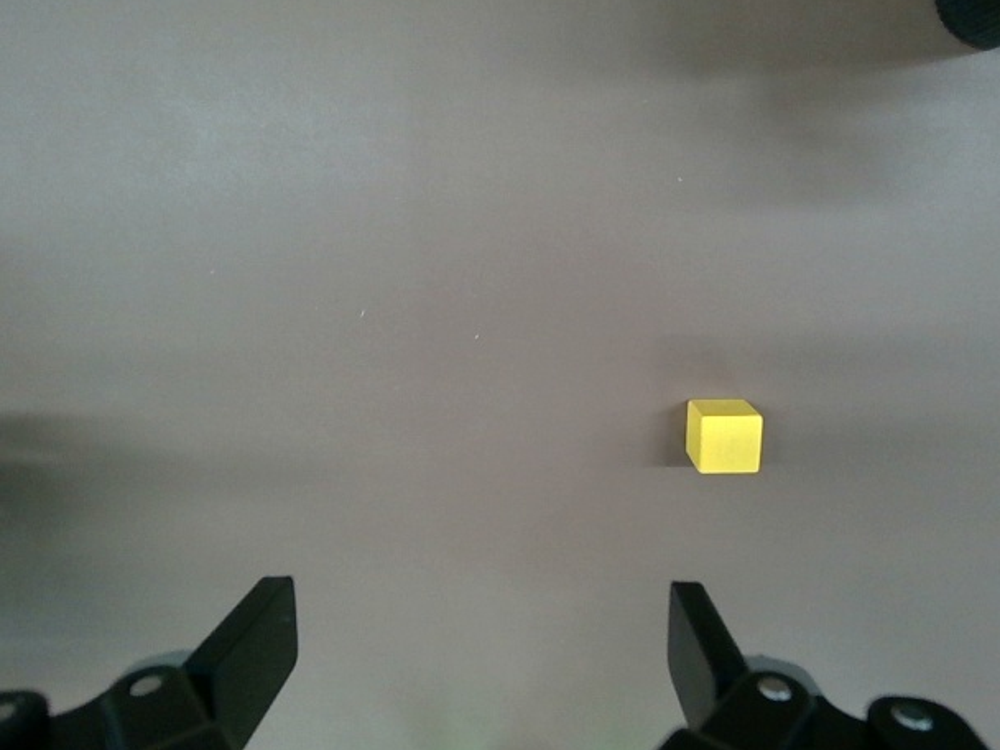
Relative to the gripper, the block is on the right.
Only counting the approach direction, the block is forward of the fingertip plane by 35cm.
